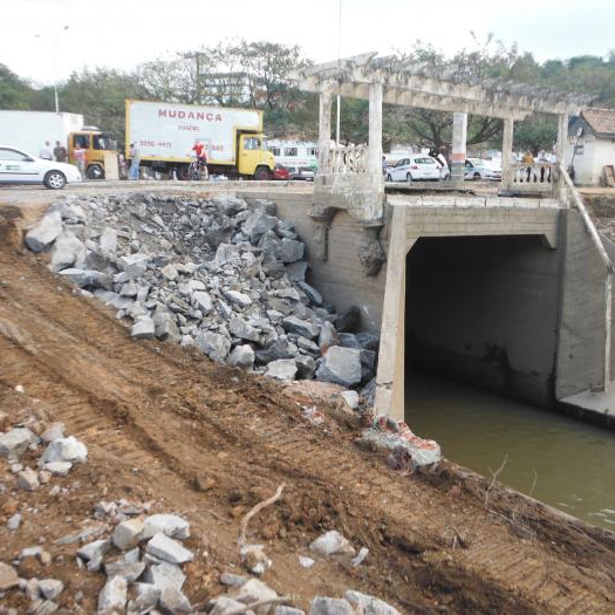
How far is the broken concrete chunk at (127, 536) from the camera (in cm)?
452.3
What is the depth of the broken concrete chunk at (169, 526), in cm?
477.0
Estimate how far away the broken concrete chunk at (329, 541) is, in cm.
543.0
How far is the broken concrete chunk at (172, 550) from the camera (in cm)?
448.0
